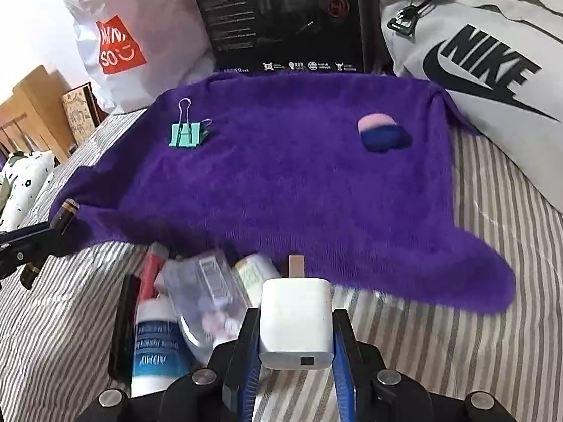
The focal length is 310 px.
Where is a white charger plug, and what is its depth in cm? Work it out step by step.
Pixel: (296, 325)
Edge pixels: (260, 312), (331, 312)
Apparent size = 331 - 260 = 71 px
Actual size ≈ 2.5 cm
Depth = focal length · actual size / apparent size = 310 · 2.5 / 71 = 10.9 cm
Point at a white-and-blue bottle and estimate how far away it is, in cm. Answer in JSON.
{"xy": [156, 344], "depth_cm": 15.3}
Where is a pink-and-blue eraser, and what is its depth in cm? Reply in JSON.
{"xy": [381, 133], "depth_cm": 23.9}
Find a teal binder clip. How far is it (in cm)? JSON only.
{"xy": [187, 133], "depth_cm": 30.1}
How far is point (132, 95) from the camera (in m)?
0.38
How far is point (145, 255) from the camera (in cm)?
23.7
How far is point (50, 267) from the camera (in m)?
0.26
